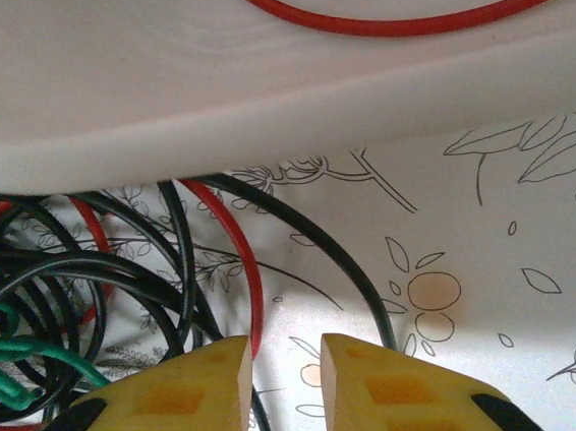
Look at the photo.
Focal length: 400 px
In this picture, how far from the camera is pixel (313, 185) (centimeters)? 10.0
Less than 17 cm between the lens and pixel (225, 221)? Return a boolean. true
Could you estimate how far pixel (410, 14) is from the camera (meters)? 0.083
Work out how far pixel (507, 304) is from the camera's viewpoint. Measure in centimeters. 9.8
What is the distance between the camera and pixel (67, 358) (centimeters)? 12.0
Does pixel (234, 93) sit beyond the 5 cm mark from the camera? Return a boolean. true
